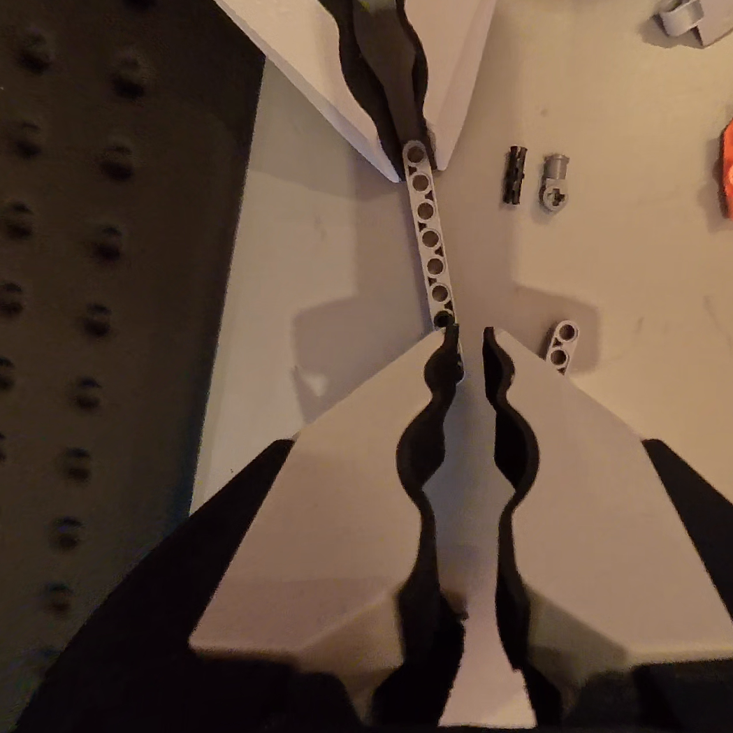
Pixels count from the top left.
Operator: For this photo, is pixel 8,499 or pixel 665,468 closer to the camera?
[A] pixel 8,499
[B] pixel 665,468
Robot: B
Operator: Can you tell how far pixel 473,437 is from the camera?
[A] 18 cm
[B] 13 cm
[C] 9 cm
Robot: A
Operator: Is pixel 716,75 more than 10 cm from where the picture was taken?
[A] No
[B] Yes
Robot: B
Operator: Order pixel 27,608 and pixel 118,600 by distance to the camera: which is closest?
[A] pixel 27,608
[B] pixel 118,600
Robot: B
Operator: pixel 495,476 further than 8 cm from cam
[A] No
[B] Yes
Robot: B
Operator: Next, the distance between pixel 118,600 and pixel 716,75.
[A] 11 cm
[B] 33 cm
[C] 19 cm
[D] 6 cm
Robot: C
